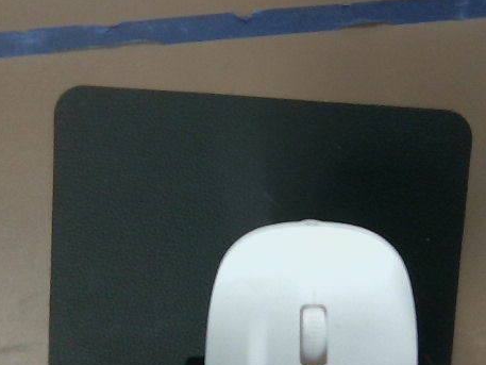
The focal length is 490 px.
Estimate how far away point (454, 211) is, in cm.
20.0
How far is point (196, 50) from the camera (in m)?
0.192
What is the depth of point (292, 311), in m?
0.131
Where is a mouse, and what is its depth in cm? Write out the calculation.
Location: (312, 342)
Opposite edges: (206, 338), (416, 338)
Span in pixels = 416 - 206 = 210 px
Physical span ≈ 5.6 cm
Distance from the camera = focal length * physical span / span in pixels = 490 * 5.6 / 210 = 13.1 cm
